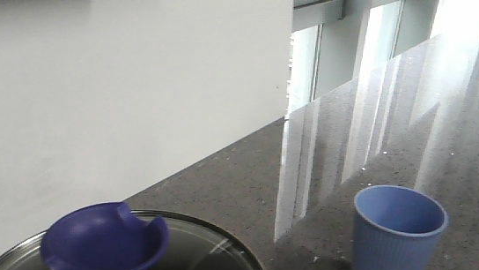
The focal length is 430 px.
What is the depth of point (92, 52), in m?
0.47
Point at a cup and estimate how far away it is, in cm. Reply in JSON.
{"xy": [395, 237], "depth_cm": 38.5}
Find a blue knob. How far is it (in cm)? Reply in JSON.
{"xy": [106, 239], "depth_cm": 23.3}
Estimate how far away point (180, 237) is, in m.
0.29
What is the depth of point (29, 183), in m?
0.47
